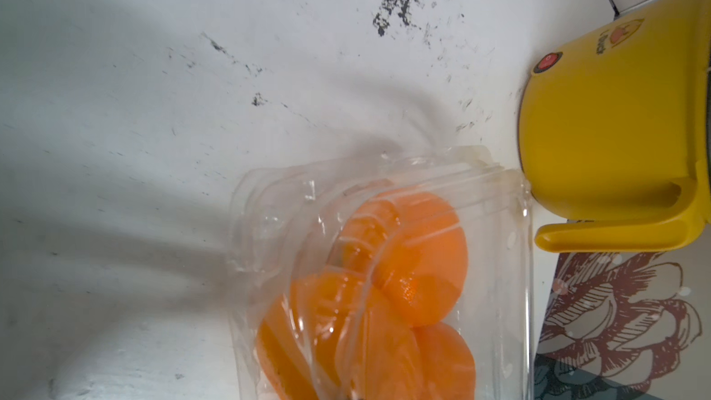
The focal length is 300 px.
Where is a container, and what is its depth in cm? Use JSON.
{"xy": [653, 113], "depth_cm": 19.6}
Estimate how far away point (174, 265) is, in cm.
14.8
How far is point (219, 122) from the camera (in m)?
0.153
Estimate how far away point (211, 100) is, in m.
0.151
